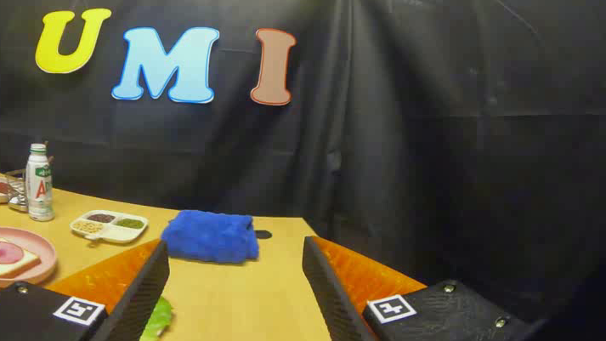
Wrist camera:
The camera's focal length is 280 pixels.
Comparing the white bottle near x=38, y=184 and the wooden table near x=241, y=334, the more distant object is the white bottle.
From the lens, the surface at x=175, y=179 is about 885 mm away.
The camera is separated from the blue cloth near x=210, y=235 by 513 mm.
